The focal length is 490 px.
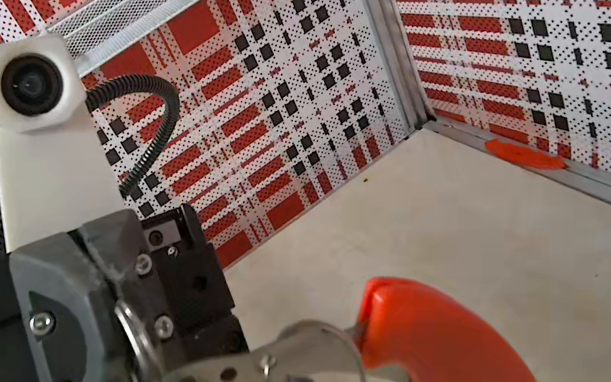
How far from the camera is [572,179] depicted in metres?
0.70

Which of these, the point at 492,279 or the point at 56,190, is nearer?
the point at 56,190

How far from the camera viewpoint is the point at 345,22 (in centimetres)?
81.5

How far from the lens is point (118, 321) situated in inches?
4.15

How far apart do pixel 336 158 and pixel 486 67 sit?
0.28 metres

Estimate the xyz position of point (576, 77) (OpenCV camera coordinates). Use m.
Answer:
(0.312, -0.131, 0.646)

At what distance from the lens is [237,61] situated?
0.75 m

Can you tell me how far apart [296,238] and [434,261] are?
0.21 m

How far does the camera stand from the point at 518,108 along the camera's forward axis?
75.6 centimetres

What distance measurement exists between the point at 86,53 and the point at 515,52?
567mm

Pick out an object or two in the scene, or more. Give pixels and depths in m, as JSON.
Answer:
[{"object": "orange-red strip", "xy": [520, 155], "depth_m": 0.762}]

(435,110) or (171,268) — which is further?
(435,110)

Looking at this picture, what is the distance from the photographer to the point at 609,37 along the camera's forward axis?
0.58 meters

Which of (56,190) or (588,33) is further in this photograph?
(588,33)

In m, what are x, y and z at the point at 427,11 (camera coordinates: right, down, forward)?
(0.176, -0.258, 0.766)

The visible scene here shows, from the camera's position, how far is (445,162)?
0.79 m

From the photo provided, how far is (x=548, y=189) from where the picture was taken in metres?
0.68

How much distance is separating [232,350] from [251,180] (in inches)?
25.78
